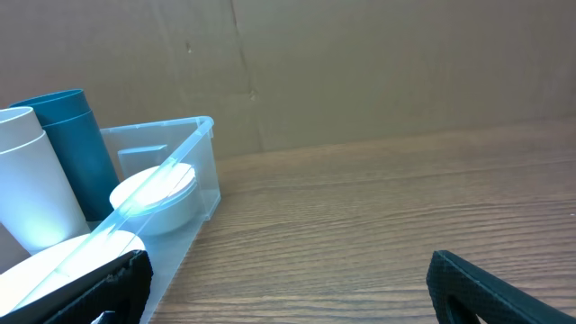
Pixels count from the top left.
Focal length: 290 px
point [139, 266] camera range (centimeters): 8.9
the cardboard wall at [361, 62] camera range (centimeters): 56.0
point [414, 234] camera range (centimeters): 35.2
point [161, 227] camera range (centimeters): 31.2
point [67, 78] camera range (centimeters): 60.0
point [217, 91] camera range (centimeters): 59.9
